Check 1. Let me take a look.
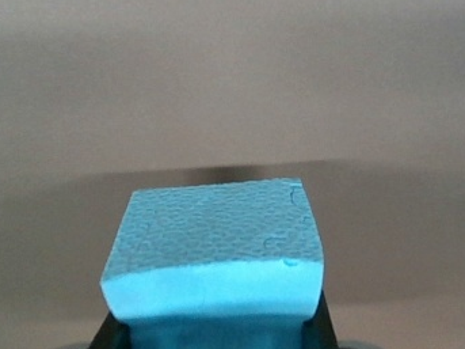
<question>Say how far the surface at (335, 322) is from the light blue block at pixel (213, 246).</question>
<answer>around 0.137 m</answer>
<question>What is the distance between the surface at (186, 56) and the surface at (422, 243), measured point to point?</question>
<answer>around 0.136 m</answer>
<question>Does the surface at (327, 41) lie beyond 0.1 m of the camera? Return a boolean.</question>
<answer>true</answer>
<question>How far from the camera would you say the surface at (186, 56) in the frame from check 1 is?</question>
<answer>around 0.205 m</answer>
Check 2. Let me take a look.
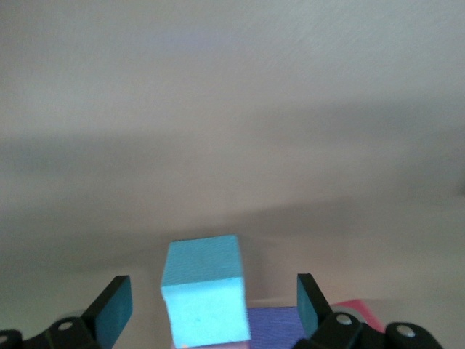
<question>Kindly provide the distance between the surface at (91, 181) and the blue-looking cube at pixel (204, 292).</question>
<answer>around 0.126 m</answer>
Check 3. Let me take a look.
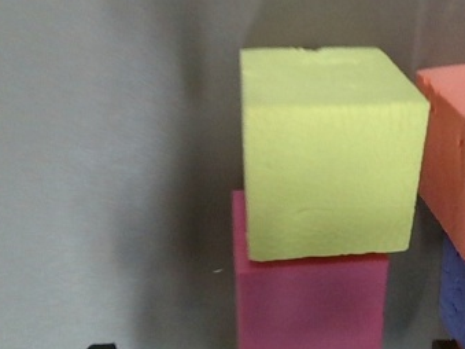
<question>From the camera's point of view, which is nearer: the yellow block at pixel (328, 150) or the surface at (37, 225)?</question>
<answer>the yellow block at pixel (328, 150)</answer>
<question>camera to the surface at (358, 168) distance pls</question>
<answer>around 0.170 m</answer>
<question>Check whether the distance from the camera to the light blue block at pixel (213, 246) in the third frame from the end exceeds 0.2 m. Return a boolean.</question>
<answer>false</answer>
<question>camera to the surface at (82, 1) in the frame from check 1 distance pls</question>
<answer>around 0.197 m</answer>
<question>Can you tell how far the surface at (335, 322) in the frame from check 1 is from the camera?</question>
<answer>around 0.258 m</answer>
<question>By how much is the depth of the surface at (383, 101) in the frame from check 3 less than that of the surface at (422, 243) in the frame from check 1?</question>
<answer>0.079 m</answer>
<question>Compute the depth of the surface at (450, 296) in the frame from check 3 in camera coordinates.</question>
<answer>around 0.263 m</answer>
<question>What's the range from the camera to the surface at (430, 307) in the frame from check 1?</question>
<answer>around 0.255 m</answer>
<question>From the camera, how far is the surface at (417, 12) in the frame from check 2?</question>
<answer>around 0.202 m</answer>
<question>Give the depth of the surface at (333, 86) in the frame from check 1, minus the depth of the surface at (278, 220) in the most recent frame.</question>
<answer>0.031 m</answer>
